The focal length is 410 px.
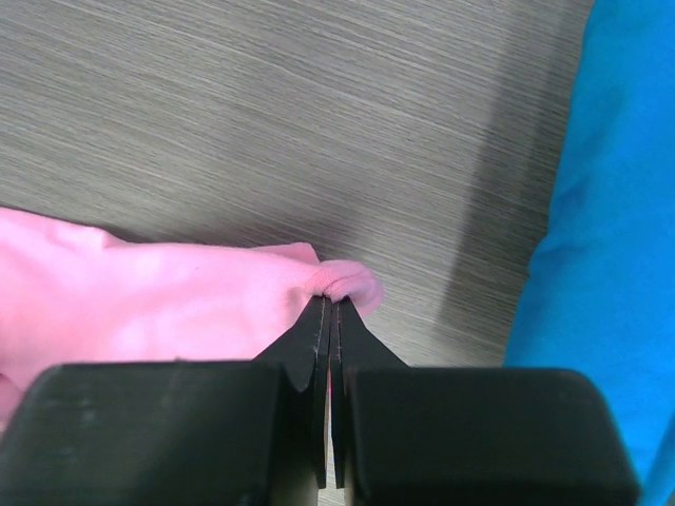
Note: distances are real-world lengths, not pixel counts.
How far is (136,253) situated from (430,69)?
0.781 ft

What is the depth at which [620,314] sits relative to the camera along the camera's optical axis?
17.3cm

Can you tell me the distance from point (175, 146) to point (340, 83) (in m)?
0.122

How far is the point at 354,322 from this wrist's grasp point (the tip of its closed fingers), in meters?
0.039

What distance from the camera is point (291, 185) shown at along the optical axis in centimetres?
28.6

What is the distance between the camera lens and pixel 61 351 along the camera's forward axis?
0.991 ft

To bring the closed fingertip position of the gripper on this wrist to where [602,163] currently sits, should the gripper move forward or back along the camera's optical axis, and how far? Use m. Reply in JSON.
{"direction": "forward", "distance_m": 0.022}

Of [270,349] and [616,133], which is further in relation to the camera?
[616,133]

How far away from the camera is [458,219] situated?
28.3 cm

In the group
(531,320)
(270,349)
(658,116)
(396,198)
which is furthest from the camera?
(396,198)

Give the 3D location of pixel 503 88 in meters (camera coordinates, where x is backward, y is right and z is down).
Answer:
(-0.272, 0.109, -0.109)

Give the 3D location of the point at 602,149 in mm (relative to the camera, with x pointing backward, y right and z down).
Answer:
(-172, 111, -43)

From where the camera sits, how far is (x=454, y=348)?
29.2cm

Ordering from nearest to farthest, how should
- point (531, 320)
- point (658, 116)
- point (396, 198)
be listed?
1. point (658, 116)
2. point (531, 320)
3. point (396, 198)

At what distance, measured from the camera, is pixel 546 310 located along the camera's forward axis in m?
0.185

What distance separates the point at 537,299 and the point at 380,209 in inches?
4.88

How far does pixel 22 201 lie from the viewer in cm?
29.6

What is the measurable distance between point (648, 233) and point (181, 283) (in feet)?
0.884

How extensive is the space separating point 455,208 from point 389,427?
10.42 inches

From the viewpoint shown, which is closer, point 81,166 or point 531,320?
point 531,320

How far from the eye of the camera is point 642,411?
18.1 cm

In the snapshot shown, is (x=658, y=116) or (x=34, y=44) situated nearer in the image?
(x=658, y=116)

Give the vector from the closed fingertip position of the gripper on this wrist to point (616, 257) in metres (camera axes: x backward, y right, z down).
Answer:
(-0.020, 0.118, -0.016)

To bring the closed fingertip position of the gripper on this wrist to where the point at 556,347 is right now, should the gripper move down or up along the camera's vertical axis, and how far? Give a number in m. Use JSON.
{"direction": "down", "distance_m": 0.024}

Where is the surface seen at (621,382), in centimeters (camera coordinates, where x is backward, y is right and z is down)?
(-17.8, 12.3, 5.7)

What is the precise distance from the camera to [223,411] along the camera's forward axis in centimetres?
3.2

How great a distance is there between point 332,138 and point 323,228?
61 mm
